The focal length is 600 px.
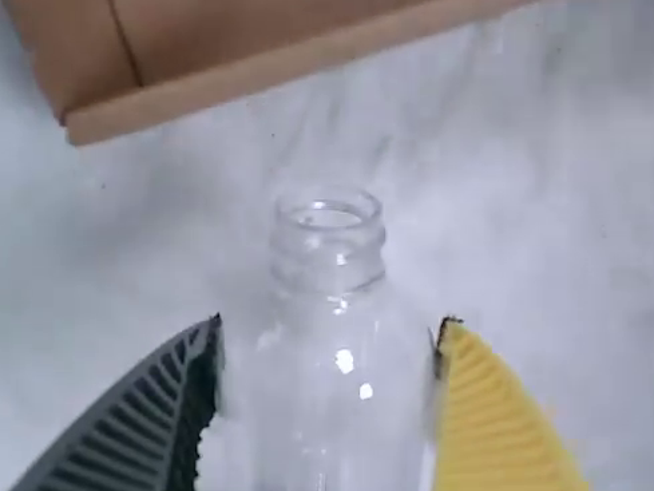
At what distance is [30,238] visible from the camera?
0.154 m

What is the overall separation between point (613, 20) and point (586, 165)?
3.3 centimetres

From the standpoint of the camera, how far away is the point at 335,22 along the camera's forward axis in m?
0.140

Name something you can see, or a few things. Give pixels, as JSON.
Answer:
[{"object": "uncapped bottle", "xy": [328, 240]}]

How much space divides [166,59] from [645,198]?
0.122 meters

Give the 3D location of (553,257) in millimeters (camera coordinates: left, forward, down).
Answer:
(-58, 159, 3)

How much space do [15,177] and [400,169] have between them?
0.098 metres

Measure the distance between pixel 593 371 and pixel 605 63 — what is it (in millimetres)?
79

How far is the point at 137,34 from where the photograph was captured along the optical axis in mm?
138

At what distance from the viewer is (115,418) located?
3.77 inches

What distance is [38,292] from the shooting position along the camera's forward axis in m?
0.158

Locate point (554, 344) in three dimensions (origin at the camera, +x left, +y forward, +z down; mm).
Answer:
(-60, 165, 26)

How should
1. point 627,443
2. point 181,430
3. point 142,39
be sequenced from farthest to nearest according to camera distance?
point 627,443 > point 142,39 > point 181,430

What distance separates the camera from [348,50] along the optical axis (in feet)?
0.299

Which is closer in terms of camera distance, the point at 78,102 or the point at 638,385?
the point at 78,102

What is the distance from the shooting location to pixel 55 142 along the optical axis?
14.8 cm

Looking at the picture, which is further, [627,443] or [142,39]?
[627,443]

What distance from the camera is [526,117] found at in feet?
0.492
